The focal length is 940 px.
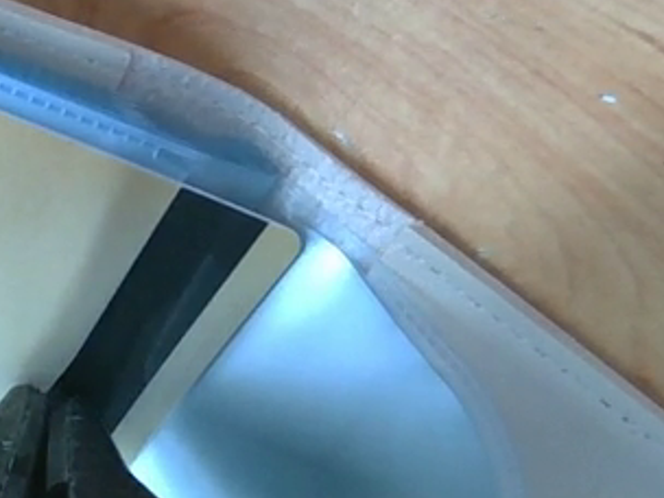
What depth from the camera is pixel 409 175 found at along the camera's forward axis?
123mm

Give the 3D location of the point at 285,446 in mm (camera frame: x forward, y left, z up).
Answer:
(140, 7, -29)

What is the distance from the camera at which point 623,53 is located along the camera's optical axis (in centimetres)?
11.1

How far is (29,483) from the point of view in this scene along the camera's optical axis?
0.11m

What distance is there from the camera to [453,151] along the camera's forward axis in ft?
0.40

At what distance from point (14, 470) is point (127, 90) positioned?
0.05 meters

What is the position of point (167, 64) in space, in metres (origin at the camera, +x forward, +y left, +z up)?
(0.123, 0.022, 0.024)

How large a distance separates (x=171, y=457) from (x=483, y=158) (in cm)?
6.7

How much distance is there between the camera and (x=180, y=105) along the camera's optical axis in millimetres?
124

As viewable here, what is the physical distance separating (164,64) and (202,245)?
0.97 inches

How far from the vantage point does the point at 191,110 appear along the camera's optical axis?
12.5 centimetres

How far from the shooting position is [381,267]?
12.7cm

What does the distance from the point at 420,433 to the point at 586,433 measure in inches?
0.80

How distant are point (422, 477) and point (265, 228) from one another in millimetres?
41

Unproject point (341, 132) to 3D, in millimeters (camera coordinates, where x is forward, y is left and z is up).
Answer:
(125, -1, 15)

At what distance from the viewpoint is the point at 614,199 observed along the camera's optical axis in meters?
0.12

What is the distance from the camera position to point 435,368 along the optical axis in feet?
0.42

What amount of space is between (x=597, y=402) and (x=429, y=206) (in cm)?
3.1
